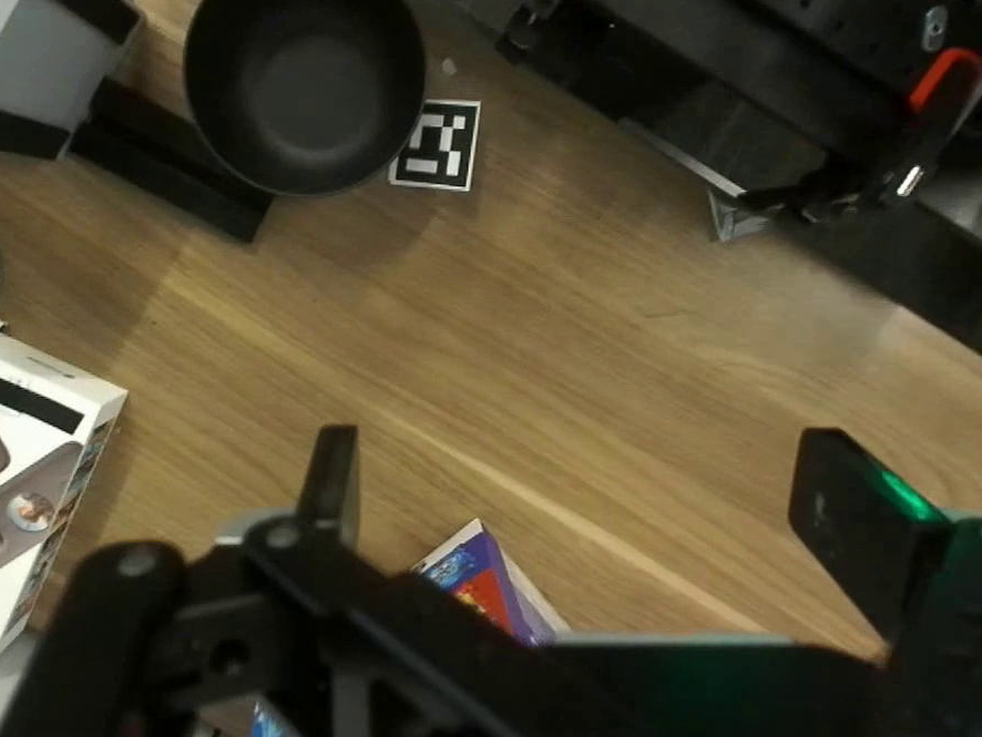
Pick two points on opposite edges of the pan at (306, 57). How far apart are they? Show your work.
Actual size ~ 17.2 cm
Edges: (184, 70), (425, 70)
Size in pixels = 425 - 184 = 241 px
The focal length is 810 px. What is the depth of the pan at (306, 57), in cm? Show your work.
Distance from the camera = focal length * actual size / size in pixels = 810 * 17.2 / 241 = 57.8 cm
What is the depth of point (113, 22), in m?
0.58
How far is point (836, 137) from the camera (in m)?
0.50
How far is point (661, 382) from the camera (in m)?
0.66
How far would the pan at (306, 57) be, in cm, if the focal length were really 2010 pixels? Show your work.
Distance from the camera = focal length * actual size / size in pixels = 2010 * 17.2 / 241 = 143.5 cm
